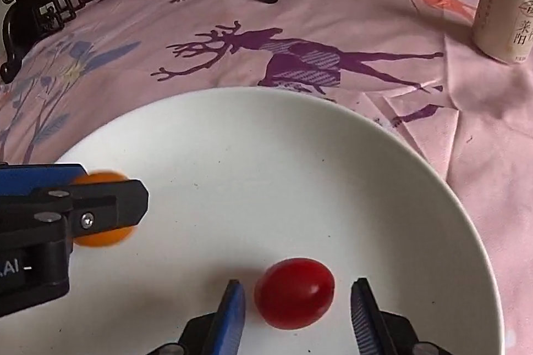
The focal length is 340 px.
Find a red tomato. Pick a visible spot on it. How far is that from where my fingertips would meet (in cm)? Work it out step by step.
Where the fingertips would meet: at (303, 296), depth ≈ 12.9 cm
Red tomato: at (297, 289), depth ≈ 12.6 cm
Forward = object depth − fingertip depth = 12.6 − 12.9 = -0.3 cm
Right of the fingertips ≈ -0.2 cm
Down from the fingertips ≈ -0.4 cm
Distance = √(forward² + right² + down²) = √((-0.3)² + (-0.2)² + (-0.4)²) = 0.5 cm
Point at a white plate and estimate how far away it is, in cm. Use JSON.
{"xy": [254, 178], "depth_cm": 18.3}
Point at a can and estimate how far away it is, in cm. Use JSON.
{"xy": [514, 1], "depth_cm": 20.9}
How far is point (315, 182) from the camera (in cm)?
17.7
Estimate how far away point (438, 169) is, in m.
0.19
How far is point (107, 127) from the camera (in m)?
0.18
